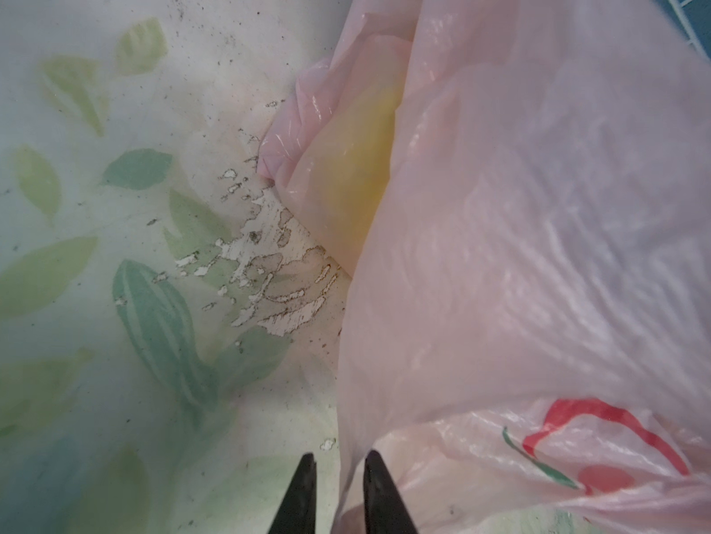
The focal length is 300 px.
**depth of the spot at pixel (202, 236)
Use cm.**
13.3

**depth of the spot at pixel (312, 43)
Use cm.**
18.8

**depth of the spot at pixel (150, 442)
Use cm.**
10.8

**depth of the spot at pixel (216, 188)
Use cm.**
14.1

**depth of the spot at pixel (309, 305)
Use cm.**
15.2

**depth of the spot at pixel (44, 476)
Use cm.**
9.1

